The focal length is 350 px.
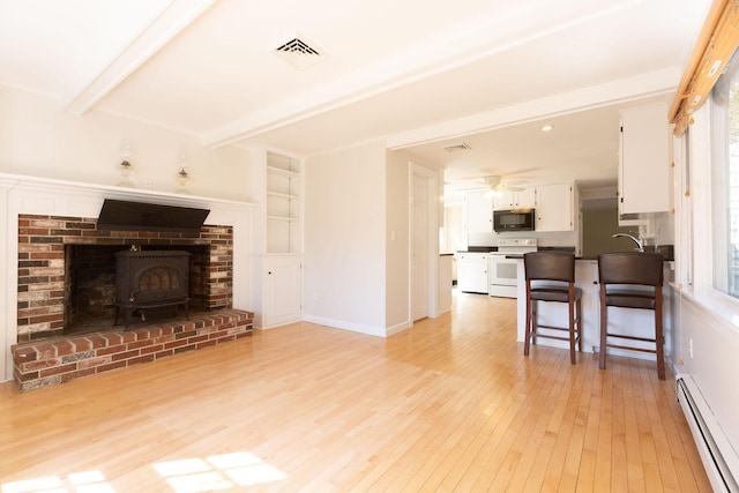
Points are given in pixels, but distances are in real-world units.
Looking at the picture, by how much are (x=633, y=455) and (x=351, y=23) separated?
2766 millimetres

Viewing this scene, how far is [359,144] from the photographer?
14.2ft

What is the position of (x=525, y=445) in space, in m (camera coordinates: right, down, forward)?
(0.82, 1.04, 1.86)

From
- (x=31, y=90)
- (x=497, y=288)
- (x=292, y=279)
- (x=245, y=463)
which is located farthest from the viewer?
(x=497, y=288)

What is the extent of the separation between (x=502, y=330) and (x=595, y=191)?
183 inches

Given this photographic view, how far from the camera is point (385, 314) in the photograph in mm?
4109

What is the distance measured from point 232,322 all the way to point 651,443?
3.55m

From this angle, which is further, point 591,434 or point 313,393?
point 313,393

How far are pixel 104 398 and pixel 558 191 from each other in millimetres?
6943

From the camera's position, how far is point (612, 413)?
7.19ft

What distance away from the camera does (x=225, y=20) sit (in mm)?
2055

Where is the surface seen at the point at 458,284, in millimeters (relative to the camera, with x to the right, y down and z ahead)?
(1991, 848, 7891)

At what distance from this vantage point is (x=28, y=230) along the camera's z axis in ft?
9.40

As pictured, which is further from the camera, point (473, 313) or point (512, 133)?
point (473, 313)

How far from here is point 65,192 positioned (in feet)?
9.98

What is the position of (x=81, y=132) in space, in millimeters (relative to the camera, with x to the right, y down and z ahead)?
(-2630, -1044, 3238)

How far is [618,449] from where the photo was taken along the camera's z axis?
5.94 feet

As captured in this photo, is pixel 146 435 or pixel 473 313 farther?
pixel 473 313

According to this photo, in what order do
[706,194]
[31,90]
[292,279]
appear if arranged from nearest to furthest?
[706,194]
[31,90]
[292,279]

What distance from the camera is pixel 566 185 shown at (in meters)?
6.40

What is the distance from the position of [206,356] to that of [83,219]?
5.37ft

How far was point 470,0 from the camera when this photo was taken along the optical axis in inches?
74.5

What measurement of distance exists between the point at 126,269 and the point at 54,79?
64.1 inches
